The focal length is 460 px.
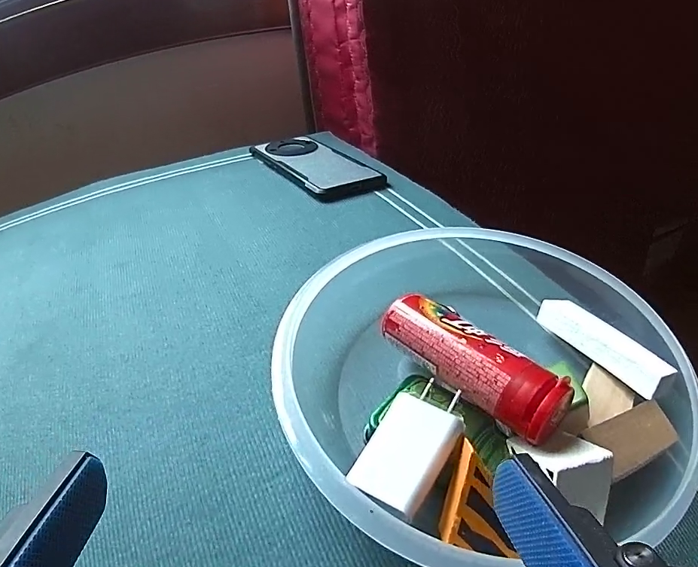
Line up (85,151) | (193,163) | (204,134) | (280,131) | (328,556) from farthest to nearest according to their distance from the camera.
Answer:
(280,131) > (204,134) > (85,151) > (193,163) > (328,556)

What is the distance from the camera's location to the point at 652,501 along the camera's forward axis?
0.572ft

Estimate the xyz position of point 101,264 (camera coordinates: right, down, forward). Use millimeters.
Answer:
(-192, -17, 325)

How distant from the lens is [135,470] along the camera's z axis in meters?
0.187

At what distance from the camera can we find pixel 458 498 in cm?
14.7

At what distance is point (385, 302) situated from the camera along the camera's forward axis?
0.942 ft

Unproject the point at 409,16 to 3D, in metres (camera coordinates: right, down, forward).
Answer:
(0.071, -0.282, 0.431)

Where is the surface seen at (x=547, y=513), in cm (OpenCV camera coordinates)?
(4.3, 4.7, 8.2)

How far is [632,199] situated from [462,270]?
729 mm

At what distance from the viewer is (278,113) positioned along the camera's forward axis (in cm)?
68.3

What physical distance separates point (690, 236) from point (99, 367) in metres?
1.485

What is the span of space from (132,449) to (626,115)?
0.865 m

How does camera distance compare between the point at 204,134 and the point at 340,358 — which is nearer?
the point at 340,358

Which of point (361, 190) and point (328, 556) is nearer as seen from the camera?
point (328, 556)

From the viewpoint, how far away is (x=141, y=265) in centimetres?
32.3

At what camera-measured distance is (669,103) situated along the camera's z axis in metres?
0.748

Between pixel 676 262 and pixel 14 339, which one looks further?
pixel 676 262

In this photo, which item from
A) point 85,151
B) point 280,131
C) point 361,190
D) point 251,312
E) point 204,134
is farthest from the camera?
point 280,131

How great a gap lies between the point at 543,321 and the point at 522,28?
428 mm

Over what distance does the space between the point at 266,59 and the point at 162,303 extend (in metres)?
0.494

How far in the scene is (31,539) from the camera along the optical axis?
0.060 metres

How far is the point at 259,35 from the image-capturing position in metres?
0.612

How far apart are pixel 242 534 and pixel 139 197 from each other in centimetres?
35.7
